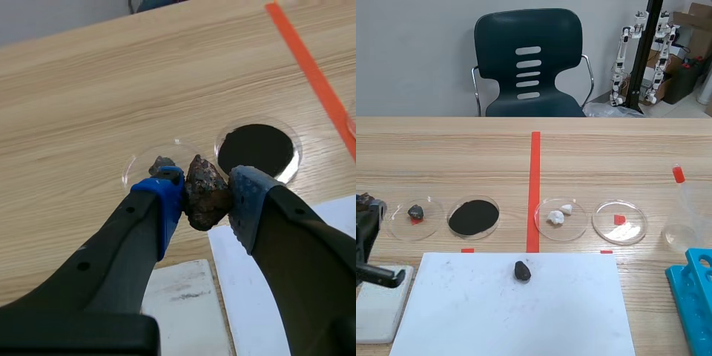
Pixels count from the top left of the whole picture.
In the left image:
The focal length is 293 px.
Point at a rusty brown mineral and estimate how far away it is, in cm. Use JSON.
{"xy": [206, 191], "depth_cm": 13.7}
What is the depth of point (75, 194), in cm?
31.7
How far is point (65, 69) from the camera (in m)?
0.431
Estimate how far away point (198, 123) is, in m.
0.342
